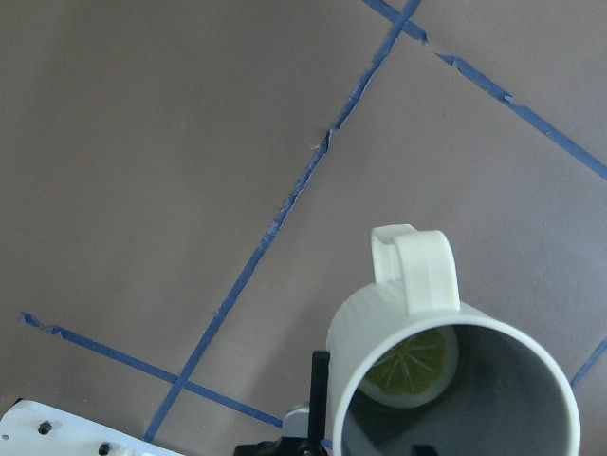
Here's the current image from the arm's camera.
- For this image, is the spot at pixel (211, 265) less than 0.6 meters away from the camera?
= yes
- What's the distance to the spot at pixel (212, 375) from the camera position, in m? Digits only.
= 0.448
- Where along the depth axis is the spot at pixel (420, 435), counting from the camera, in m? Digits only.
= 0.224
